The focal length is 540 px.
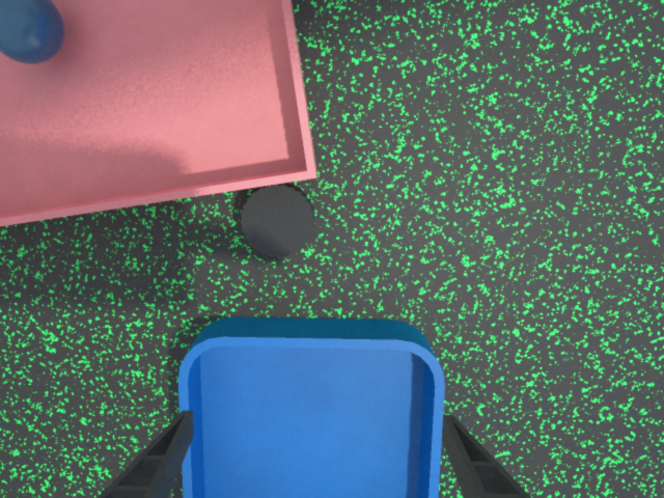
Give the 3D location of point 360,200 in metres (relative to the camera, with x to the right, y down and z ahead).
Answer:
(0.016, -0.028, 0.312)

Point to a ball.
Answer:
(25, 29)

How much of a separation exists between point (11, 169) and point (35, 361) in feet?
0.394

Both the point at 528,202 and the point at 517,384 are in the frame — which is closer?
the point at 528,202

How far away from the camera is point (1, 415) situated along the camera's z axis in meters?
0.336

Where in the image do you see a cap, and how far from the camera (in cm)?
[278,219], 29.4 cm

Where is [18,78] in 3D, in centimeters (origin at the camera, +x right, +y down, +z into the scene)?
(-17.6, -9.6, 29.2)

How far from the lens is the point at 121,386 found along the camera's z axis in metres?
0.333

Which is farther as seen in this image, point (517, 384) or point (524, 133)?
point (517, 384)

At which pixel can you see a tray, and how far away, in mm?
(312, 410), 335 mm

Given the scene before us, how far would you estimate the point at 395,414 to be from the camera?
0.336 meters

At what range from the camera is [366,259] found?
0.319 m

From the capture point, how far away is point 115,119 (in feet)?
0.978

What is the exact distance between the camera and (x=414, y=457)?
0.342 m

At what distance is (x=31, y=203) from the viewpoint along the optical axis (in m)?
0.306

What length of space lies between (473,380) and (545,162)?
13.6 centimetres

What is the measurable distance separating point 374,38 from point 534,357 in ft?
0.687

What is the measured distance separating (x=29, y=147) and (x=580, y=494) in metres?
0.398

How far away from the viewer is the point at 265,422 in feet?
1.102
